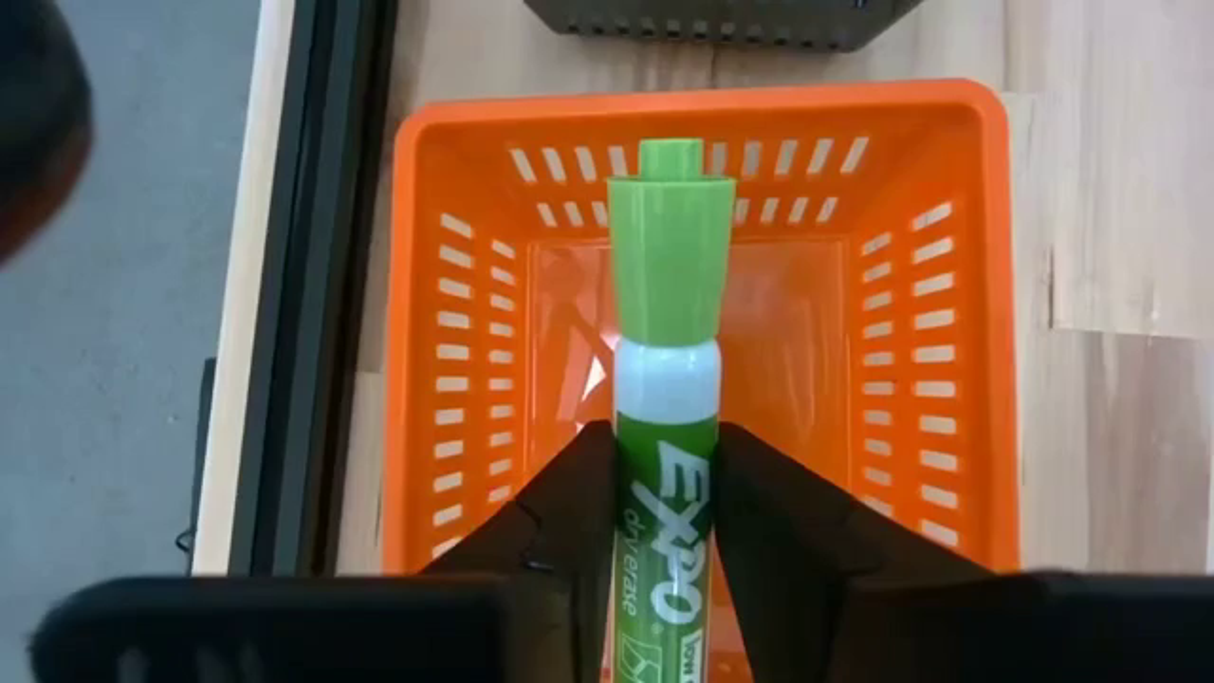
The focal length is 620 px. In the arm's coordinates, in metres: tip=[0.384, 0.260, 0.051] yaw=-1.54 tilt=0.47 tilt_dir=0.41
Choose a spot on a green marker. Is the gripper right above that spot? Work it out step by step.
Green marker: at (674, 285)
Going straight down, the gripper lands at: (667, 454)
Error right in the picture ~ 0.004 m
Error up in the picture ~ 0.026 m
Picture right, in the arm's axes = (cos(yaw), sin(yaw)) = (cos(-1.54), sin(-1.54)) = (0.031, -1.000)
Picture up, in the arm's axes = (-sin(yaw), cos(yaw)) = (1.000, 0.031)
Move = error right * picture right + error up * picture up = 0.004 * (0.031, -1.000) + 0.026 * (1.000, 0.031) = (0.026, -0.003) m
New position = tip + move = (0.384, 0.260) + (0.026, -0.003) = (0.410, 0.257) m
Distance to move = sqrt(0.026**2 + (-0.003)**2) = 0.026 m
Lined up (within 0.02 m)? 0.026 >= 0.02, so no
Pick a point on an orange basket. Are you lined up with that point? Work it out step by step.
Orange basket: at (446, 361)
Going straight down, the gripper lands at: (667, 454)
Error right in the picture ~ -0.048 m
Error up in the picture ~ 0.018 m
Picture right, in the arm's axes = (cos(yaw), sin(yaw)) = (cos(-1.54), sin(-1.54)) = (0.031, -1.000)
Picture up, in the arm's axes = (-sin(yaw), cos(yaw)) = (1.000, 0.031)
Move = error right * picture right + error up * picture up = -0.048 * (0.031, -1.000) + 0.018 * (1.000, 0.031) = (0.017, 0.049) m
New position = tip + move = (0.384, 0.260) + (0.017, 0.049) = (0.401, 0.309) m
Distance to move = sqrt(0.017**2 + 0.049**2) = 0.052 m
Lined up (within 0.02 m)? 0.052 >= 0.02, so no
